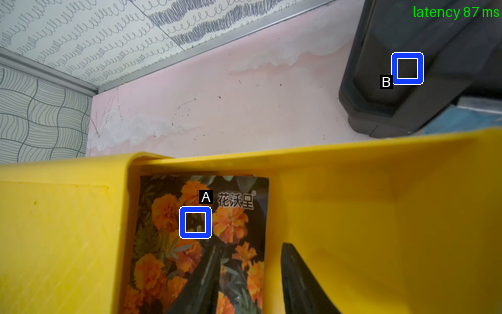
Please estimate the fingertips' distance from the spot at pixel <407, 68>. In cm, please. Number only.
12.6
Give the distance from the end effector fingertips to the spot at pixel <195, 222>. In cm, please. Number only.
4.6
